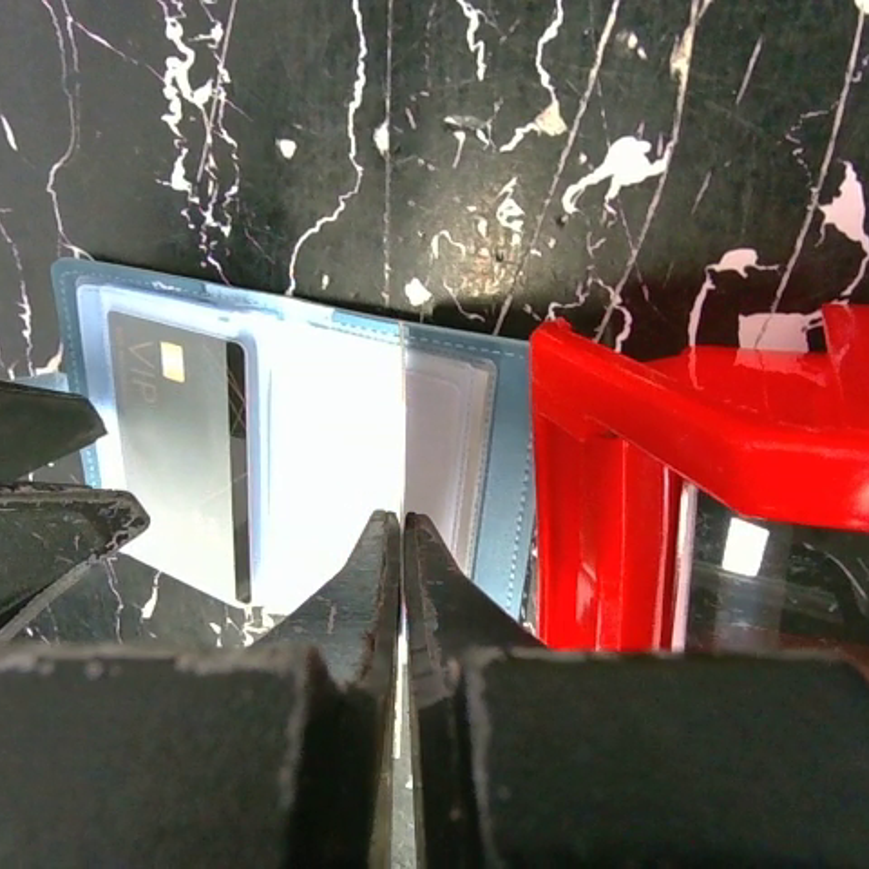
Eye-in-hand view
- how far to the grey credit card at (x=181, y=417) from the fingertips
No need to be exact.
- approximately 9 cm
